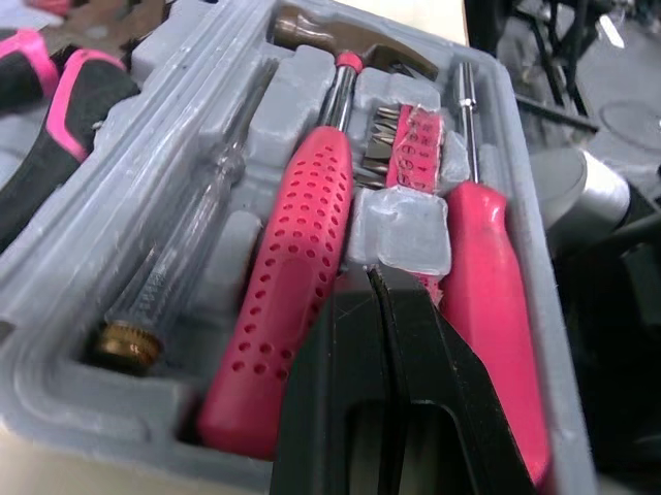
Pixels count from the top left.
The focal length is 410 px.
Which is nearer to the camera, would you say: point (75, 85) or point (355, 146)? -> point (75, 85)
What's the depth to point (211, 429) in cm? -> 7.7 cm
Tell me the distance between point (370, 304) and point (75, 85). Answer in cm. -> 10.6 cm
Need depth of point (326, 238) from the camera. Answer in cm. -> 10.7 cm
